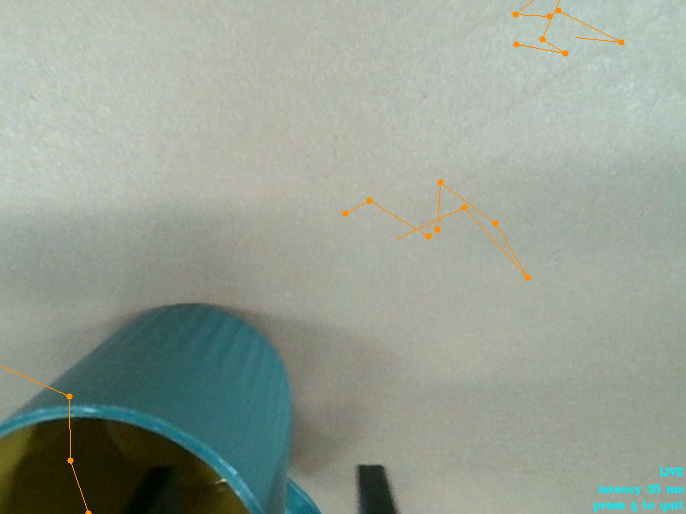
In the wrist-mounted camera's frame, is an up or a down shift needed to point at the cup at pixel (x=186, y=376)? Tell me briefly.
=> Head up to aim at the cup at pixel (x=186, y=376).
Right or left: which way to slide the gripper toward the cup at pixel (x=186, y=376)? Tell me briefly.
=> I'd say left.
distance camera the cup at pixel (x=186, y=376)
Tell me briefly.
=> Looks like 5.9 inches.
